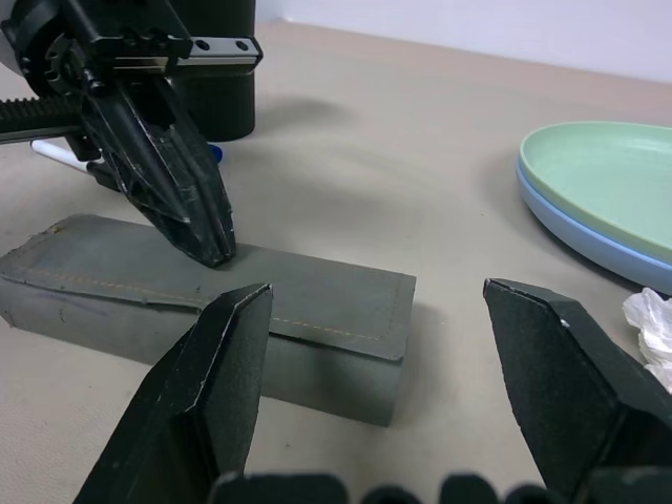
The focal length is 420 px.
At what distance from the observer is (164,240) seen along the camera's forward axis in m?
0.16

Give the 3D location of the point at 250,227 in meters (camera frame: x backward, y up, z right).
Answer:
(-0.218, 0.014, -0.042)

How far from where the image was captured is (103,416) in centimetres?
12.7

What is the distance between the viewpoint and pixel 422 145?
0.32 metres

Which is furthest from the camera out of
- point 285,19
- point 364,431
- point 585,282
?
point 285,19

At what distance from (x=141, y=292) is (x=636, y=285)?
21.7 cm

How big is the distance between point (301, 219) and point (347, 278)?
0.08 metres

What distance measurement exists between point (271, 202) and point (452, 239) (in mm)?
103

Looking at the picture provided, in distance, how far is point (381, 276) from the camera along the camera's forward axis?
156 mm

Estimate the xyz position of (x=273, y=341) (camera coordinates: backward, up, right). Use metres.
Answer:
(-0.131, -0.028, -0.018)

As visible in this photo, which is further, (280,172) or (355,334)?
(280,172)

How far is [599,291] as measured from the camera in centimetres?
19.0

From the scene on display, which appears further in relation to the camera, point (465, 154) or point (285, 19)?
point (285, 19)

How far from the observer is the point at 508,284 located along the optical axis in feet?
0.32

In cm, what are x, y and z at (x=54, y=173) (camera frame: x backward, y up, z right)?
(-24.7, 4.8, -16.7)

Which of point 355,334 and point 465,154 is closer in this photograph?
point 355,334

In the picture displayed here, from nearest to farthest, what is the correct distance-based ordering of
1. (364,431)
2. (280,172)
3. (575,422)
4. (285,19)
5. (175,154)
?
(575,422), (364,431), (175,154), (280,172), (285,19)

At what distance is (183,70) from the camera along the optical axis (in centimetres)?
16.1

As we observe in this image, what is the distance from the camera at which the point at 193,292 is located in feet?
0.46

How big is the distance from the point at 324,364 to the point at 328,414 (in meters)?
0.02

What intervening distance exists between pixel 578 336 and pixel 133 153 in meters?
0.14

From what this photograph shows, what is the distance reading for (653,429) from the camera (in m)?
0.06

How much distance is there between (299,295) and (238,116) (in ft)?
0.67
